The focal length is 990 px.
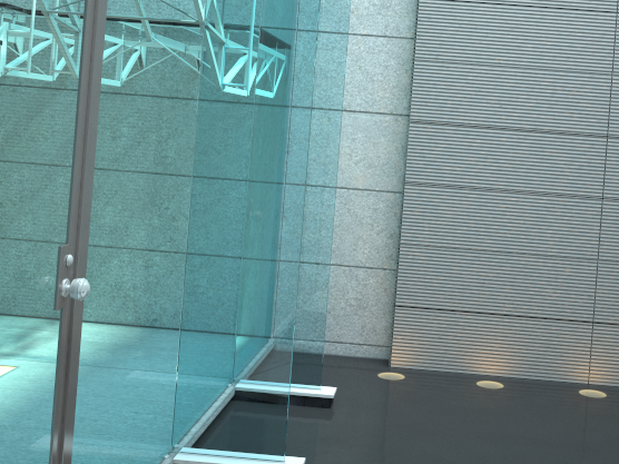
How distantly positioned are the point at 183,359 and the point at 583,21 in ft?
8.76

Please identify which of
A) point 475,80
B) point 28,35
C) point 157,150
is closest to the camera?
point 28,35

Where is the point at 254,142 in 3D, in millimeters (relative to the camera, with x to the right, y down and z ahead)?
(-182, -295, 3287)

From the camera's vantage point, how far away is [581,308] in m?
4.87

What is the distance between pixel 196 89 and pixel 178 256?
1.79 ft

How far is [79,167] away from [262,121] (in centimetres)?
105

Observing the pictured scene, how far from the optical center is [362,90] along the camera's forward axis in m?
5.10

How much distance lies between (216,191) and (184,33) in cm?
55

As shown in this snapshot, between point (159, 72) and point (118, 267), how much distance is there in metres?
0.58

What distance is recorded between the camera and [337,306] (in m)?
5.23

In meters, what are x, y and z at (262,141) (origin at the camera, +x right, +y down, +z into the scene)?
(-0.16, -0.30, 3.28)

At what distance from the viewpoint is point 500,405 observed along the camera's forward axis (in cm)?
444

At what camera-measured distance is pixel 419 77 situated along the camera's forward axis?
487cm

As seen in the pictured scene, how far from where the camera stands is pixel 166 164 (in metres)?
3.01

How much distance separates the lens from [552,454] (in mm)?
3785

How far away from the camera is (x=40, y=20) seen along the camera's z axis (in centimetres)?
202

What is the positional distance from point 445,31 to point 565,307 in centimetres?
150

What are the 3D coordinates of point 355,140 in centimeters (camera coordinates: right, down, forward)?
(24, -48, 513)

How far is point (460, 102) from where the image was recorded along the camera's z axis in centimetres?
485

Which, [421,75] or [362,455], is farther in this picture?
[421,75]

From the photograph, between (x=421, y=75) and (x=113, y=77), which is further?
(x=421, y=75)

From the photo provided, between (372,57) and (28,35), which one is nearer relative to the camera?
(28,35)

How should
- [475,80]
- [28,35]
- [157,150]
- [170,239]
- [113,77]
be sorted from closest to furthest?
[28,35] → [113,77] → [157,150] → [170,239] → [475,80]
